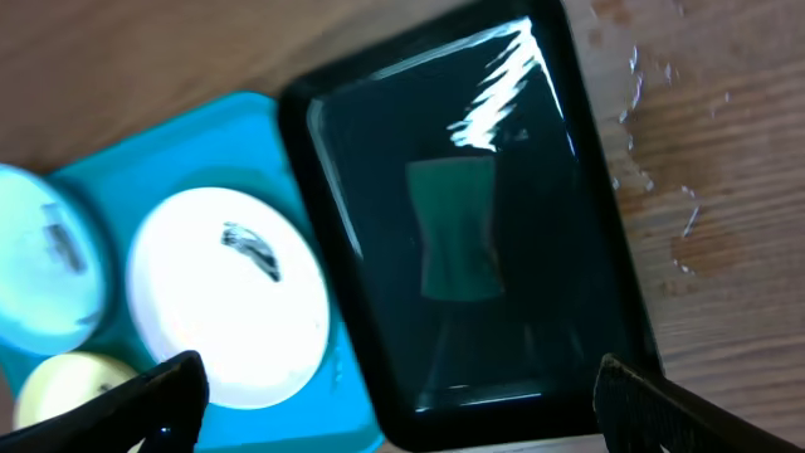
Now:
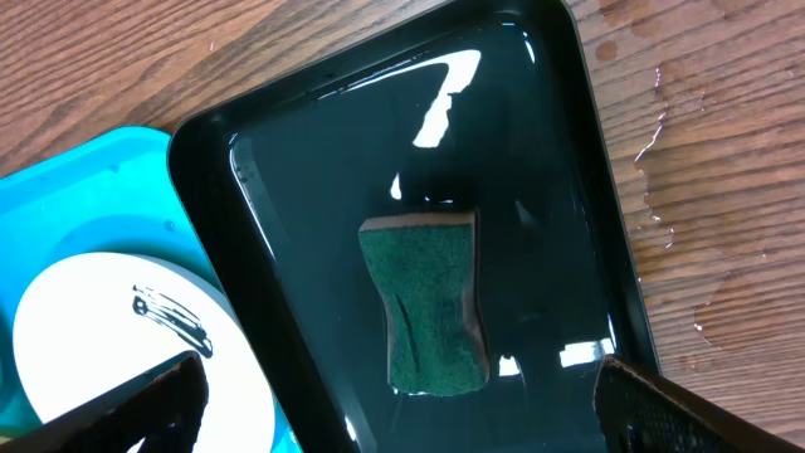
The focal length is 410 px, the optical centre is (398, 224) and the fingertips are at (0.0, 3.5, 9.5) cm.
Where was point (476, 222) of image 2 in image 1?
[494, 164]
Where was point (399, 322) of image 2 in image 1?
[433, 239]
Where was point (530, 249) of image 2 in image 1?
[536, 191]
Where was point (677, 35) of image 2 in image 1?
[648, 25]
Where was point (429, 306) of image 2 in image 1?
[457, 225]
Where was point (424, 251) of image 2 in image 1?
[455, 179]
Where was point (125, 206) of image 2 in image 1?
[230, 156]
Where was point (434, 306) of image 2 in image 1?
[460, 225]
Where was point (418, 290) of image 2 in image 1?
[449, 212]
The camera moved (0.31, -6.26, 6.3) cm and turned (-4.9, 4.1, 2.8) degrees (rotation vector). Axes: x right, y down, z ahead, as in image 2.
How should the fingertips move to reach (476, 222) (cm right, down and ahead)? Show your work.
In image 1: (494, 164)
Lens distortion: small
With the camera's turn undone = (494, 164) rotated by (4.9, -4.1, -2.8) degrees = (461, 125)
Parallax in y = 125 − 222 = -97 px
Pixels from centre = 125 − 224 = -99 px
Depth = (focal length × move down − pixels from centre × move ahead) / parallax = (410 × (-6.26) − (-99) × 6.3) / (-97) = (-2566.6 − (-623.7)) / (-97) = -1942.9 / (-97) = 20.0 cm
Right of the camera = (x − centre x) × depth / focal length = (476 − 398) × 20.0 / 410 = 3.8 cm
Down from the camera = (y − centre y) × depth / focal length = (222 − 224) × 20.0 / 410 = -0.1 cm
From the fingertips = (right, down, depth) − fingertips = (3.8, -0.1, 20.0) − (0.0, 3.5, 9.5) = (3.8, -3.6, 10.5) cm
Would closing now pinch that exact spot? no
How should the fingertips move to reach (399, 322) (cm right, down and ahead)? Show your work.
In image 1: (433, 239)
Lens distortion: small
With the camera's turn undone = (433, 239) rotated by (4.9, -4.1, -2.8) degrees = (403, 203)
Parallax in y = 203 − 322 = -119 px
Pixels from centre = 203 − 224 = -21 px
Depth = (focal length × move down − pixels from centre × move ahead) / parallax = (410 × (-6.26) − (-21) × 6.3) / (-119) = (-2566.6 − (-132.3)) / (-119) = -2434.3 / (-119) = 20.5 cm
Right of the camera = (x − centre x) × depth / focal length = (399 − 398) × 20.5 / 410 = 0.1 cm
Down from the camera = (y − centre y) × depth / focal length = (322 − 224) × 20.5 / 410 = 4.9 cm
From the fingertips = (right, down, depth) − fingertips = (0.1, 4.9, 20.5) − (0.0, 3.5, 9.5) = (0.1, 1.4, 11.0) cm
Would closing now pinch that exact spot? no
